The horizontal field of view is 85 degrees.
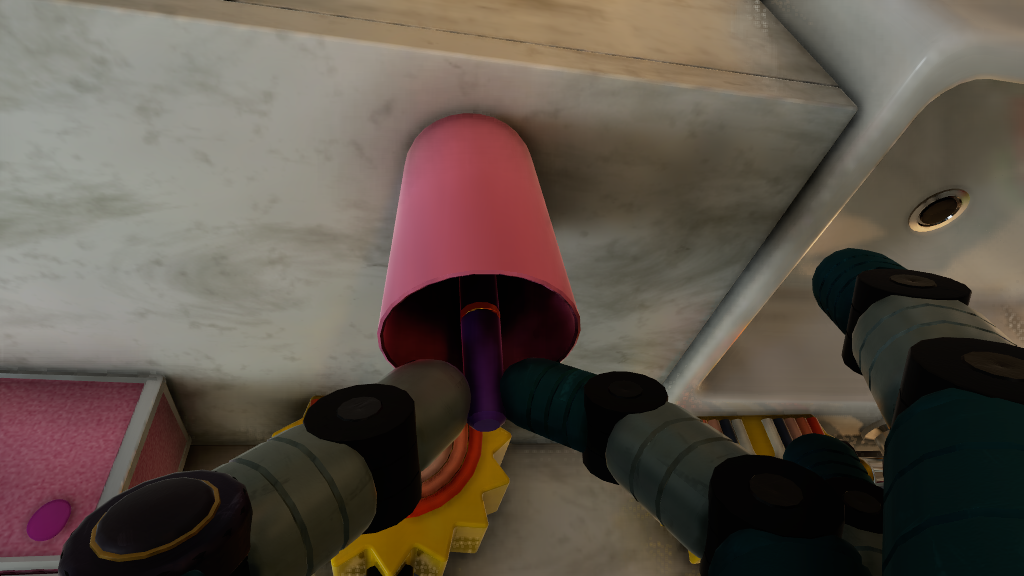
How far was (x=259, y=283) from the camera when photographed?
1.015ft

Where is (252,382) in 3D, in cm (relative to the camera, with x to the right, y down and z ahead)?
(-17.8, 6.5, 38.2)

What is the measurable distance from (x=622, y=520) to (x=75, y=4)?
46.5 cm

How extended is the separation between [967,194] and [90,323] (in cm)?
63.6

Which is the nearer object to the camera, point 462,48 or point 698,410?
point 462,48

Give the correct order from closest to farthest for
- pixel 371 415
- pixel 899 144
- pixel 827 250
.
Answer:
pixel 371 415
pixel 899 144
pixel 827 250

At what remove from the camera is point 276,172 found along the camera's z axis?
25.6cm

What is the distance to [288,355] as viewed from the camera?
36.2cm

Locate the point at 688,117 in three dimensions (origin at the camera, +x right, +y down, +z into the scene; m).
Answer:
(0.081, -0.078, 0.254)

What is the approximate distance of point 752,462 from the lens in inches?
5.36

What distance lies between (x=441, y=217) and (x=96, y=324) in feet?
0.842

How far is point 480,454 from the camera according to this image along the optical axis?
1.282 ft

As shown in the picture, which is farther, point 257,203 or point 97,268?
point 97,268

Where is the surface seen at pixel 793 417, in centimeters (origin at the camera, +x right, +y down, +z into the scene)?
(23.4, 10.8, 46.3)

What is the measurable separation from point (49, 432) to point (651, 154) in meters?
0.375

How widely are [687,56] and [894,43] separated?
87 mm

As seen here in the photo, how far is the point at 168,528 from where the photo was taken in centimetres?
11.1

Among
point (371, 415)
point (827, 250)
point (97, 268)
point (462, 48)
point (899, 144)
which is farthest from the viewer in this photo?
point (827, 250)

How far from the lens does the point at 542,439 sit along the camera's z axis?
0.489 m

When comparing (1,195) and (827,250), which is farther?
(827,250)

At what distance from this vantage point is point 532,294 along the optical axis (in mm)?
239

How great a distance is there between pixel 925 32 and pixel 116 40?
1.055ft

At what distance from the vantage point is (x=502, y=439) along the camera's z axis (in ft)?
1.321
